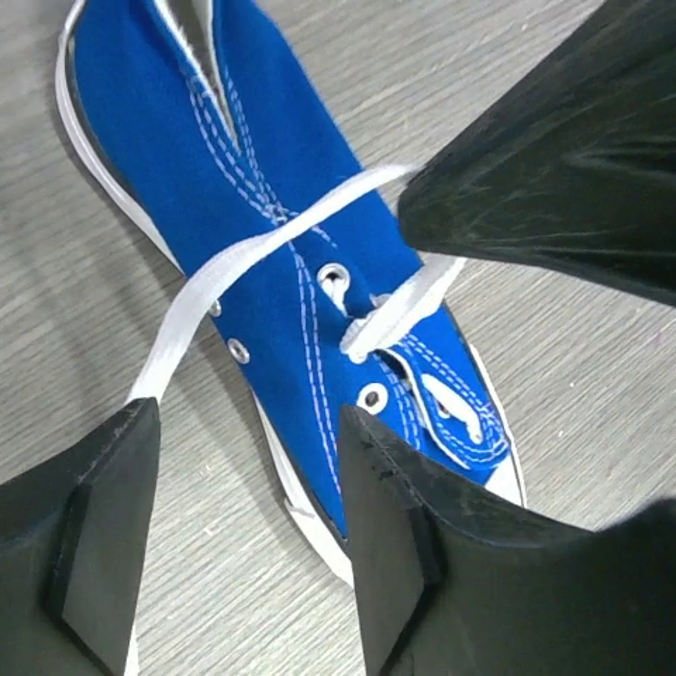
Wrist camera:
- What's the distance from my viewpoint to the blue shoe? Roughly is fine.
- approximately 0.15m
